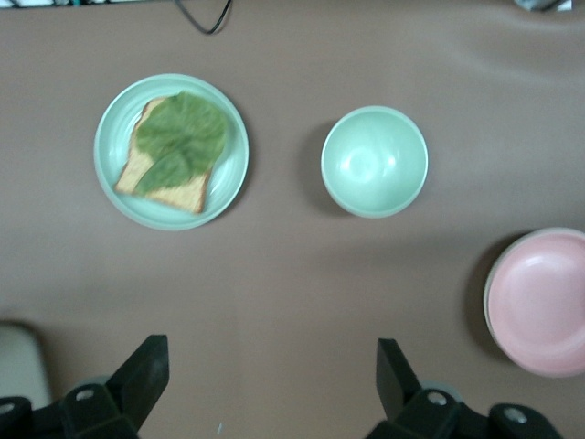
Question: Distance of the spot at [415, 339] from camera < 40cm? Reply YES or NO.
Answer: NO

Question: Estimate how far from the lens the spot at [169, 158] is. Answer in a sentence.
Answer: In this image, the depth of the spot at [169, 158] is roughly 44.8cm.

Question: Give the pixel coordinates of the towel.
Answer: I can't tell, because I don't see any towel.

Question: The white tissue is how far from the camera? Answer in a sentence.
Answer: I can't find the white tissue in this picture.

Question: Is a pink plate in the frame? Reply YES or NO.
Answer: YES

